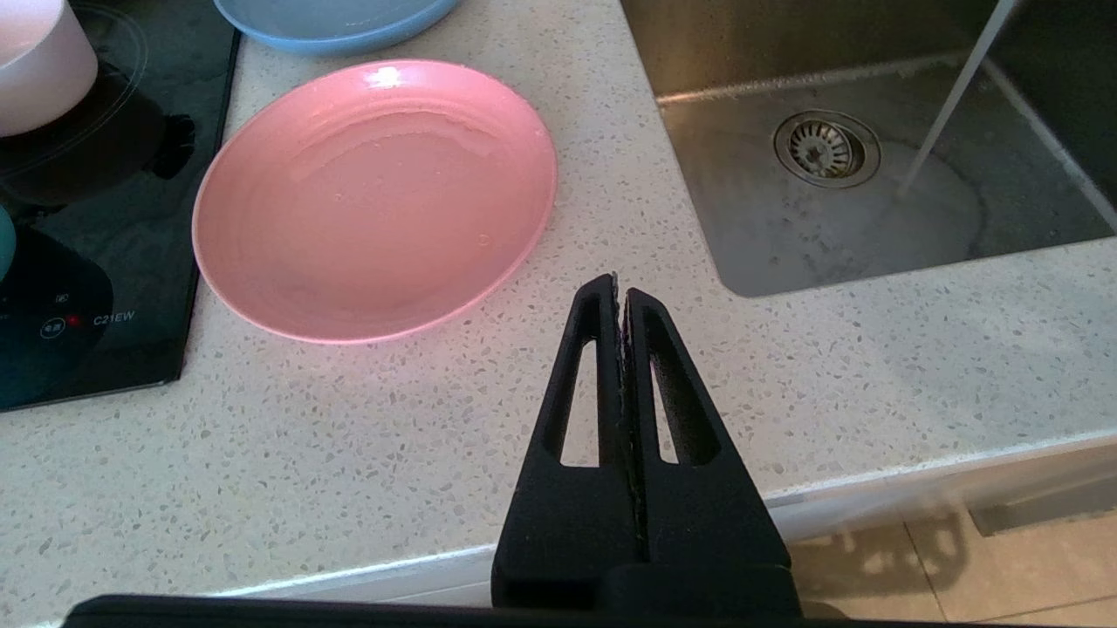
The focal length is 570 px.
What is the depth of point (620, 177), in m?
0.347
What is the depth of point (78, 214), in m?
0.351
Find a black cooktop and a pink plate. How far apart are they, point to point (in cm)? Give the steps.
Black cooktop: at (97, 288), depth ~ 32.4 cm
Pink plate: at (375, 201), depth ~ 34.3 cm
Difference across the image ~ 16.5 cm
Depth difference = 34.3 - 32.4 = 1.9 cm
Distance = sqrt(difference across the image**2 + depth difference**2) = sqrt(16.5**2 + 1.9**2) = 16.6 cm
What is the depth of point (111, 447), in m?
0.283
